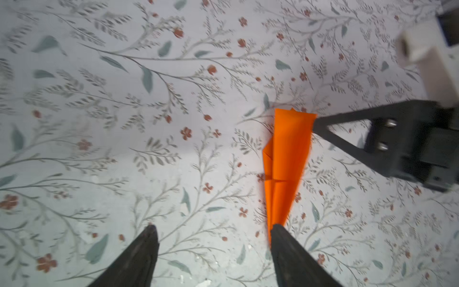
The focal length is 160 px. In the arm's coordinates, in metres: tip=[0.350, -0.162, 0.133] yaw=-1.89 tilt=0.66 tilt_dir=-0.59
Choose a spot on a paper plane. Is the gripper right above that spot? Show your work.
Paper plane: at (286, 153)
Spot straight below the gripper: (194, 198)
Error right in the picture ≈ 0.136 m
Error up in the picture ≈ 0.057 m
Picture right, in the arm's axes = (cos(yaw), sin(yaw)) = (cos(-1.89), sin(-1.89)) = (-0.314, -0.949)
Picture up, in the arm's axes = (-sin(yaw), cos(yaw)) = (0.949, -0.314)
Move = error right × picture right + error up × picture up = 0.136 × (-0.314, -0.949) + 0.057 × (0.949, -0.314) = (0.011, -0.147) m
Goal = tip + move = (0.350, -0.162) + (0.011, -0.147) = (0.361, -0.309) m
Length of the move = √(0.011² + (-0.147)²) = 0.147 m
Lined up (within 0.02 m)? 0.147 ≥ 0.02, so no
